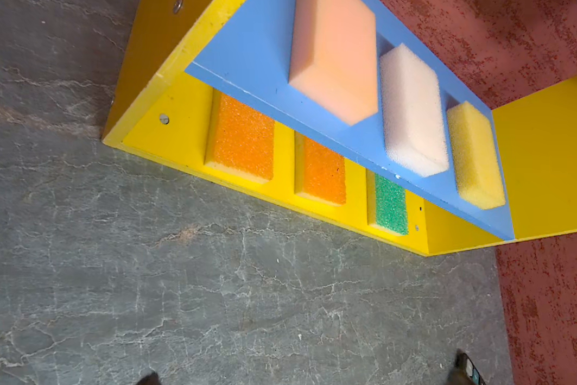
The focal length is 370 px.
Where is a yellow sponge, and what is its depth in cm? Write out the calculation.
Location: (478, 176)
Endpoints: (464, 102), (484, 208)
Size in pixels = √((484 - 464)² + (208 - 102)²) = 108 px
Real size ≈ 12.3 cm
Distance = focal length × real size / size in pixels = 370 × 12.3 / 108 = 42.1 cm
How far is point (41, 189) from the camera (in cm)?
27.4
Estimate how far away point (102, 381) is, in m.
0.269
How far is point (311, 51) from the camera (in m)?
0.260
